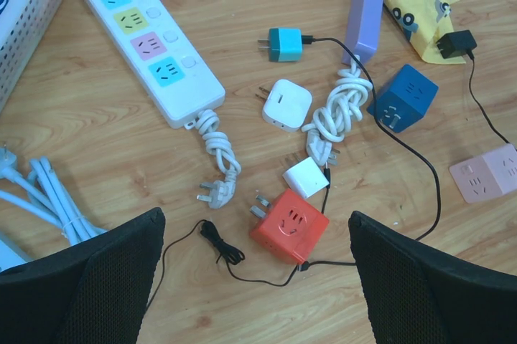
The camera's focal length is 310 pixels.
Is the plug at <289, 97> still farther away than 10 cm along the line the tool tip is pointing?
1) No
2) Yes
2
How big is the sideways gap from the hand to the plug at <289, 97>, and which way?
1) left: 4 cm
2) right: 4 cm
2
